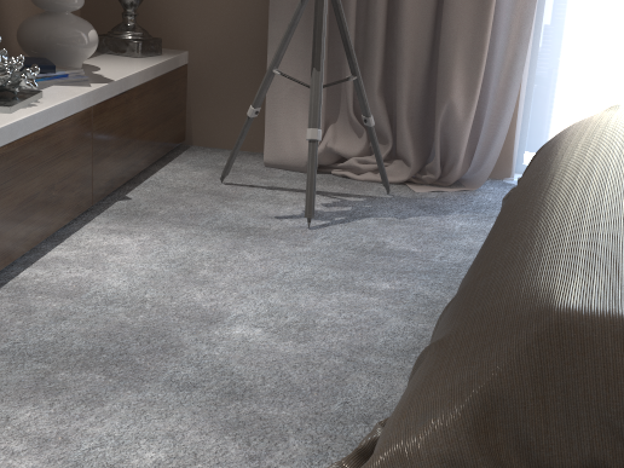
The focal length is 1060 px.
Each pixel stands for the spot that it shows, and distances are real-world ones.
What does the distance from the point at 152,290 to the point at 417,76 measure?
5.64 ft

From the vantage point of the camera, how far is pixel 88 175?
338 cm

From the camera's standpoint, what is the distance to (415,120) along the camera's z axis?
4133 millimetres

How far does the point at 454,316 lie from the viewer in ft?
4.50

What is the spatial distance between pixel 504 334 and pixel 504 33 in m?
3.03

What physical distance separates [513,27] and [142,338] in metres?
2.20

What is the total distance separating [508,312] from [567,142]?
43.4 inches

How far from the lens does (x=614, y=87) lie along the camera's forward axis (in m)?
4.14

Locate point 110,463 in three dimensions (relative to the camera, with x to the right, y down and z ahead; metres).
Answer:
(-0.36, 0.41, 1.90)

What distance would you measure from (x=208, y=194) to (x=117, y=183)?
0.31 metres

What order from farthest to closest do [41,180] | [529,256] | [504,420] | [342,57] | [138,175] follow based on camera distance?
1. [342,57]
2. [138,175]
3. [41,180]
4. [529,256]
5. [504,420]

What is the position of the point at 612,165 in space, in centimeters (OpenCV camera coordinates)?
(53, -12, 185)

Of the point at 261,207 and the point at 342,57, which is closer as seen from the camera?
the point at 261,207

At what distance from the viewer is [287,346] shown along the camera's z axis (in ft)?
8.12

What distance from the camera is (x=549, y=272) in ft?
4.31

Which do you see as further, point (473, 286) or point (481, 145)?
point (481, 145)

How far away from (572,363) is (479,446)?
14cm

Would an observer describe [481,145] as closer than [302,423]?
No

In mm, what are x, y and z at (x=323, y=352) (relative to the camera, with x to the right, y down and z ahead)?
(27, 275, 2456)

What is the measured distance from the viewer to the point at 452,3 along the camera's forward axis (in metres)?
3.97

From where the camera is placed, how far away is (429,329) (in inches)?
104

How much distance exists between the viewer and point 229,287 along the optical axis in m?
2.85

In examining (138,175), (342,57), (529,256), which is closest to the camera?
(529,256)
